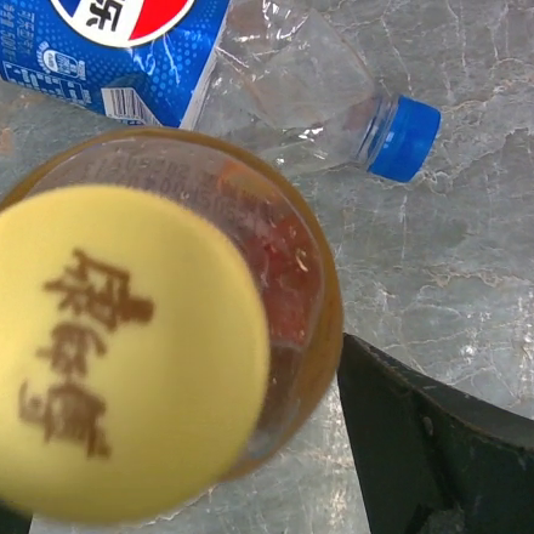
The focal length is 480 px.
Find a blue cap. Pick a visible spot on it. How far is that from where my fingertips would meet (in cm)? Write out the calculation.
Where the fingertips would meet: pixel (199, 353), depth ≈ 14.9 cm
Blue cap: pixel (410, 136), depth ≈ 17.2 cm
Ahead = object depth − fingertip depth = 17.2 − 14.9 = 2.3 cm
Right of the fingertips ≈ 7.6 cm
Down from the fingertips ≈ -7.6 cm
Distance = √(ahead² + right² + down²) = √(2.3² + 7.6² + (-7.6)²) = 11.0 cm
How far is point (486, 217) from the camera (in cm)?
21.8
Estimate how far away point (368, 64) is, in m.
0.214
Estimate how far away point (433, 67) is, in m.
0.214
